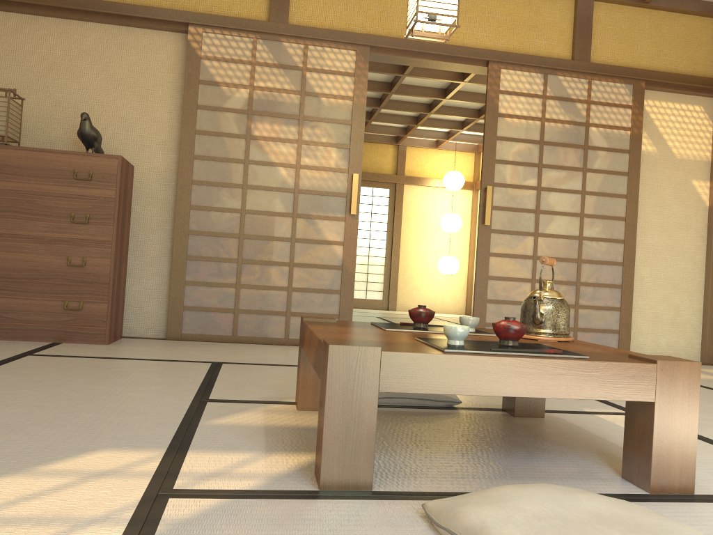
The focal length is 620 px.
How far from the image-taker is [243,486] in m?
1.47

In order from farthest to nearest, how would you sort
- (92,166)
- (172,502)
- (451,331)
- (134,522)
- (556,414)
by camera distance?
(92,166)
(556,414)
(451,331)
(172,502)
(134,522)

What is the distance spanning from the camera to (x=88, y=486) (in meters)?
1.41

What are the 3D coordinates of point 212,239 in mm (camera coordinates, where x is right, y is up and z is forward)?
(-1033, 198, 4436)

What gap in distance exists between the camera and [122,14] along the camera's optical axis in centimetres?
434

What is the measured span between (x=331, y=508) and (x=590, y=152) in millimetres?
4270

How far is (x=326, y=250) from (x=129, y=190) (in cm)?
143

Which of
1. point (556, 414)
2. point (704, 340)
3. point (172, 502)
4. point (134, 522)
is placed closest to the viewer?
point (134, 522)

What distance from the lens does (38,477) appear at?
1.45 m

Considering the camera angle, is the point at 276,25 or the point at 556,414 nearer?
the point at 556,414

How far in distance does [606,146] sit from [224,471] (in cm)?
434

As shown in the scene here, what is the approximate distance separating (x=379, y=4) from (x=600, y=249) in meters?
2.58

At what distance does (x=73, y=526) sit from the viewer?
1.19 m

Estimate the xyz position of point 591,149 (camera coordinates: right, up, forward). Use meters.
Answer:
(1.86, 0.94, 4.89)

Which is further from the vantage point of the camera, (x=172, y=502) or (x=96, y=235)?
(x=96, y=235)

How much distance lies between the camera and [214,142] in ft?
14.6

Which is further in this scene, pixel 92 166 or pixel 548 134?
pixel 548 134

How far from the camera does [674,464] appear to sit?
5.34 ft

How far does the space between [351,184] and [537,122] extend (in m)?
1.56

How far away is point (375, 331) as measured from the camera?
2.06 m

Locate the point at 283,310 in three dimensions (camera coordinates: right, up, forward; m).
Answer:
(-0.54, -0.31, 4.51)

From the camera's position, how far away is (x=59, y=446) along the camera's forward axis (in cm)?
170

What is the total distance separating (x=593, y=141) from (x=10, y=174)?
418cm
